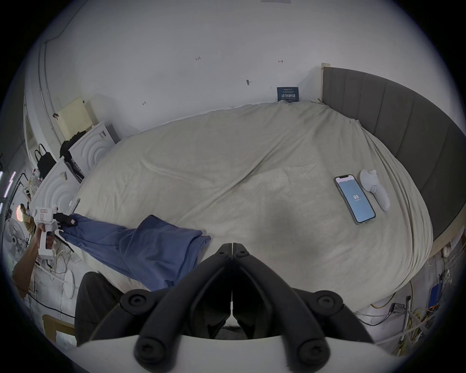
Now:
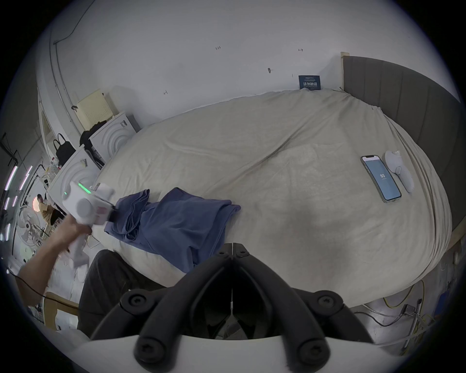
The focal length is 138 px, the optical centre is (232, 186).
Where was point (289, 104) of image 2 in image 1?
[265, 119]
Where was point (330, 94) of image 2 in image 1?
[308, 106]
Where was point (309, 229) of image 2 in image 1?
[276, 257]
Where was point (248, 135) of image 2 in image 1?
[221, 156]
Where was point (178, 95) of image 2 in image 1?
[157, 106]
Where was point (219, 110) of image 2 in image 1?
[196, 126]
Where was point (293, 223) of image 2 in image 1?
[261, 252]
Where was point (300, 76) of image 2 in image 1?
[278, 88]
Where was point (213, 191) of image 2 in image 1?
[186, 219]
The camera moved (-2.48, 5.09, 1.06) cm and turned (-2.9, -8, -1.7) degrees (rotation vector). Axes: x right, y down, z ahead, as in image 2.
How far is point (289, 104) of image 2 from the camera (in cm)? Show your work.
Match in image 1: (265, 119)
Lens distortion: too large to triangulate
Depth ≈ 57.3 cm
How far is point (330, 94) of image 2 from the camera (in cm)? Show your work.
Match in image 1: (308, 106)
Lens distortion: too large to triangulate
Depth ≈ 60.3 cm
